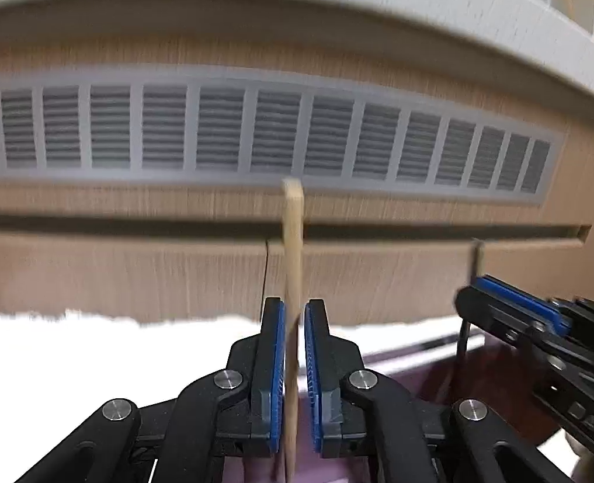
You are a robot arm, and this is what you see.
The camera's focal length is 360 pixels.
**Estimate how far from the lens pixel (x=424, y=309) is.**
361 millimetres.

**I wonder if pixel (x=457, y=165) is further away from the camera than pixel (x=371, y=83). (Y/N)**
Y.

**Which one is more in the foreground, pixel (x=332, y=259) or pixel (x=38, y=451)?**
Pixel (x=38, y=451).

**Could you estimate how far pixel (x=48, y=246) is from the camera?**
243 millimetres.

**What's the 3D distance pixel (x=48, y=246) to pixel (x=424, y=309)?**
364 millimetres.

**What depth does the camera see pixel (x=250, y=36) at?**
197 millimetres.

